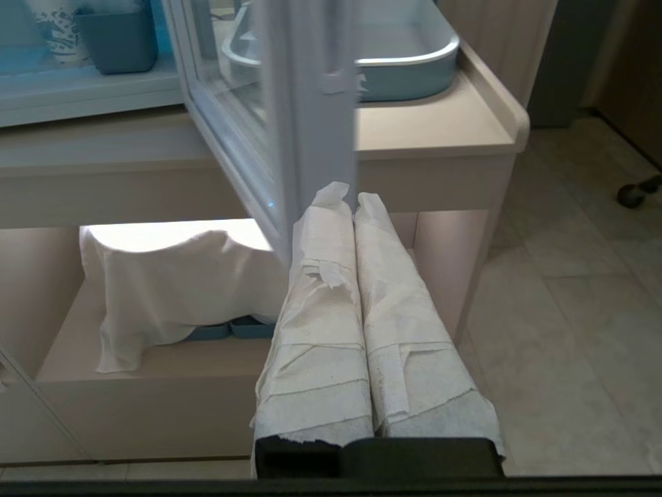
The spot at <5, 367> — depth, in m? Its depth is about 0.880 m.
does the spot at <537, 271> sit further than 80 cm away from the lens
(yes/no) Yes
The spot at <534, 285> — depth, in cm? Looks like 157.5 cm.
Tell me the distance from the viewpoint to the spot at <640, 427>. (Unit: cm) Approximately 123.1 cm.
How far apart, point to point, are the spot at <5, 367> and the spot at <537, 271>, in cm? 156.6 cm or so.
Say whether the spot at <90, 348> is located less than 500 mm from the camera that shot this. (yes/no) No
